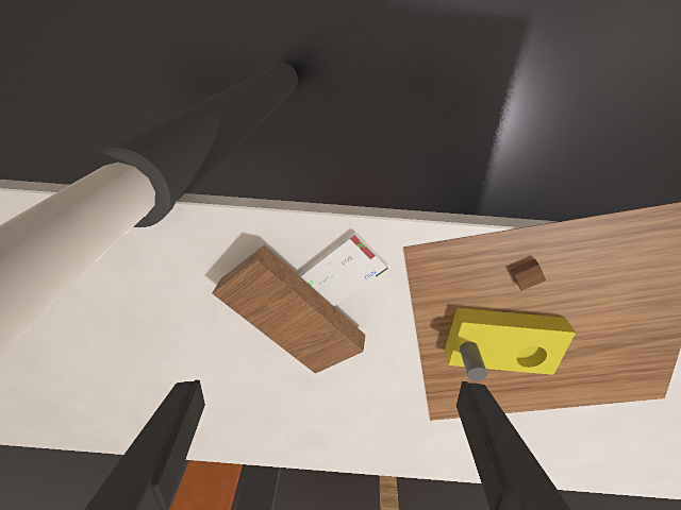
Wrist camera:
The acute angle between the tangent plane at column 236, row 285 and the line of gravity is 81 deg.
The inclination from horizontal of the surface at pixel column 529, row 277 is 0 deg.
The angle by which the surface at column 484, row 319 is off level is 88 deg.
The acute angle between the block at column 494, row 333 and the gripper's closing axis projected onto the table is 3 deg.
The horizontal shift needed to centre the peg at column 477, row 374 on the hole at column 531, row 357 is 82 millimetres.
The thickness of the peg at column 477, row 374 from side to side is 23 millimetres.
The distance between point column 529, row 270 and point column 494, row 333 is 89 millimetres.
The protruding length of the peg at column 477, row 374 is 43 millimetres.
